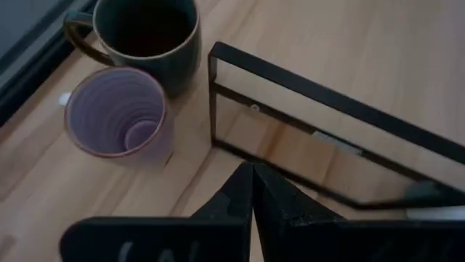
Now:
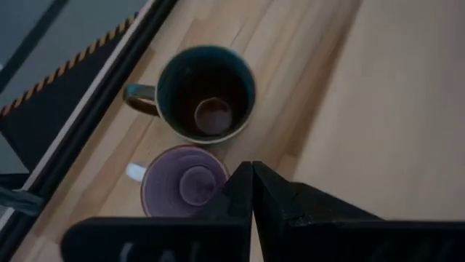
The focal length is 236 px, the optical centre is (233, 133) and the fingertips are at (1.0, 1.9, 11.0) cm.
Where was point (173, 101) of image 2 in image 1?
[116, 29]
